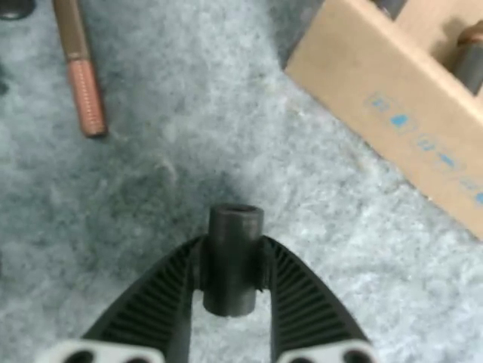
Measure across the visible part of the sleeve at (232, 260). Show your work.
Actual span: about 2.0 cm
Endpoints: (200, 260), (262, 260)
Apparent span = 262 - 200 = 62 px
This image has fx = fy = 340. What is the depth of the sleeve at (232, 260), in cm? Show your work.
Distance from the camera = focal length * actual span / apparent span = 340 * 2.0 / 62 = 11.0 cm
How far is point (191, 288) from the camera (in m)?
0.102
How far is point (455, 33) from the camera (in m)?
0.168
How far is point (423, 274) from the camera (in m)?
0.143
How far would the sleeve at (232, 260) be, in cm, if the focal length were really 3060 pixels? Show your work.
Distance from the camera = focal length * actual span / apparent span = 3060 * 2.0 / 62 = 98.7 cm
